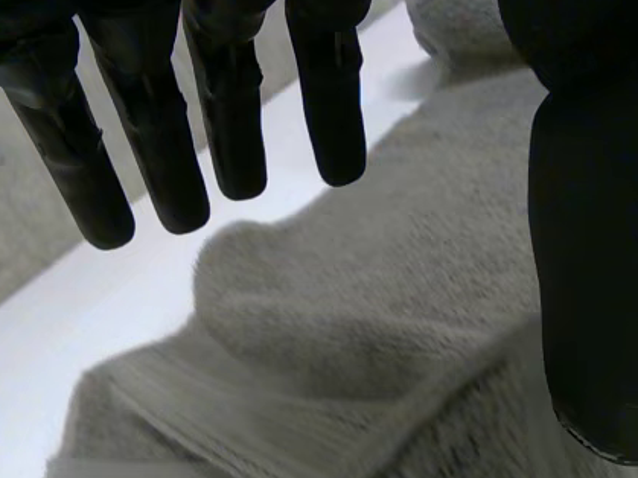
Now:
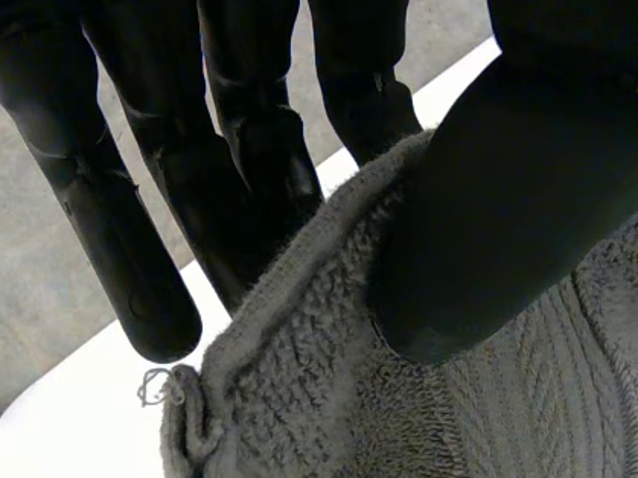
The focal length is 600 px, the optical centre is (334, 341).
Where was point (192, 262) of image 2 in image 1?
[23, 288]
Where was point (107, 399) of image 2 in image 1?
out of view
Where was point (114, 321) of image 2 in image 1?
out of view
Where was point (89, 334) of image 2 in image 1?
out of view
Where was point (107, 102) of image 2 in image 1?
out of view
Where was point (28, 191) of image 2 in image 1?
out of view
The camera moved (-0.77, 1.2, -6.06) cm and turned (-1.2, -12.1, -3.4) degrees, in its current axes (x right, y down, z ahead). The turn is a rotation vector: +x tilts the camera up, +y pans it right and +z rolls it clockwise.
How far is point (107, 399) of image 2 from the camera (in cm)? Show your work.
Match in image 1: out of view, so can't triangulate
Depth ~ 53.6 cm
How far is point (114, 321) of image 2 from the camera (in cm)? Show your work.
Match in image 1: out of view, so can't triangulate
Depth ~ 69.0 cm
